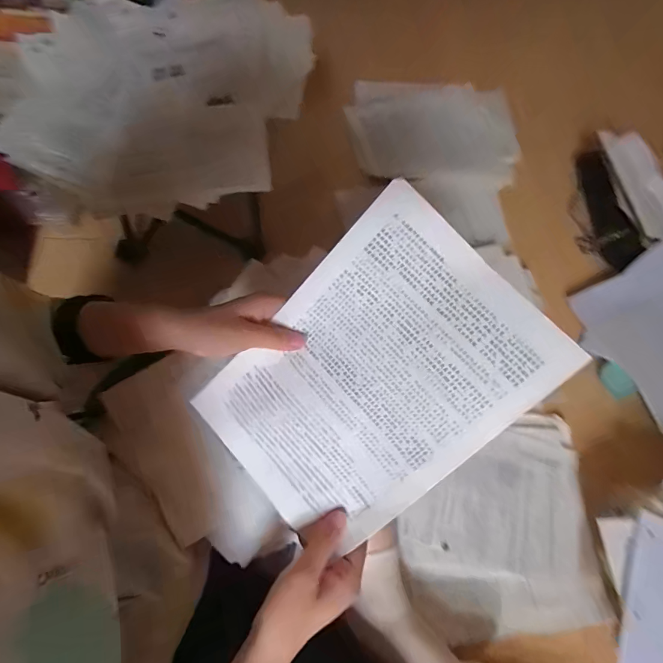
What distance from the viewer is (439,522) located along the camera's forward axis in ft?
1.69

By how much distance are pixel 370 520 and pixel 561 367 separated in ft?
0.62

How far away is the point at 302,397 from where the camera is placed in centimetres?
32.0

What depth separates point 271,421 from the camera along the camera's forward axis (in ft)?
1.07

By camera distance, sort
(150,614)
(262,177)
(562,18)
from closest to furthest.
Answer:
(150,614) < (262,177) < (562,18)

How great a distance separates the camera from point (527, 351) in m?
0.27

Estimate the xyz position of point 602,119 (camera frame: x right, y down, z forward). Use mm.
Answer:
(749, -585, 1000)

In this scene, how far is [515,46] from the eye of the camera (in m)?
0.85

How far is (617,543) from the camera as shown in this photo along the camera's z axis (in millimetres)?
440

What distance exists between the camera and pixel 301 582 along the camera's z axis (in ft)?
0.93

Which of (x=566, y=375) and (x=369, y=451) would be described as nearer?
(x=566, y=375)

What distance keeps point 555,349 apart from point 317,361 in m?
0.18

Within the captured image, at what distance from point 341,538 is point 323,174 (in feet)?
2.65

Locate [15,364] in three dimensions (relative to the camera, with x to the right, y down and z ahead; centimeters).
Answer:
(-24.3, 2.5, 27.9)

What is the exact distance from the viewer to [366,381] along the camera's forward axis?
1.019 feet

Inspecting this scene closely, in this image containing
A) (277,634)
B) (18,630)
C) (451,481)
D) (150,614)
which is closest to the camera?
(18,630)

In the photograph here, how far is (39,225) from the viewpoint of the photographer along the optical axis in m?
0.67

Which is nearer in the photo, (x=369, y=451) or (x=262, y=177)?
(x=369, y=451)

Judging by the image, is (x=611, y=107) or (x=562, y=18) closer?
(x=562, y=18)

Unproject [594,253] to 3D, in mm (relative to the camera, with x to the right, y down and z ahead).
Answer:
(498, -148, 685)

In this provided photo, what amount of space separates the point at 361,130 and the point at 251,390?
0.75 meters

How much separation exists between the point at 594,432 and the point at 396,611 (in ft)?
1.27

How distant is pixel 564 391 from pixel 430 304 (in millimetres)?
417
